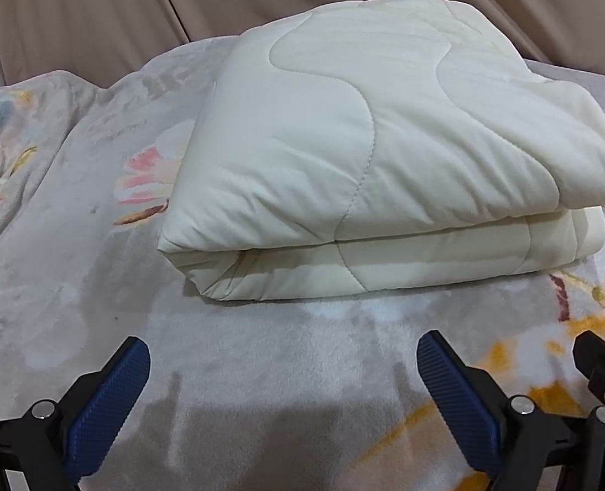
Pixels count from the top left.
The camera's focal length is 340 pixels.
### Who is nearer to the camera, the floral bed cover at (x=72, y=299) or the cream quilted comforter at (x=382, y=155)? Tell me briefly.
The cream quilted comforter, I think.

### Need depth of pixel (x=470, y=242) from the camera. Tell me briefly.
Around 6.2 inches.

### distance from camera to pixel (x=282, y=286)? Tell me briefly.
About 6.9 inches.

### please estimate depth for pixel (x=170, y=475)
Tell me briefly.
Its depth is about 4.4 inches.

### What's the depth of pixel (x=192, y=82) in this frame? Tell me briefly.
It's about 16.1 inches away.

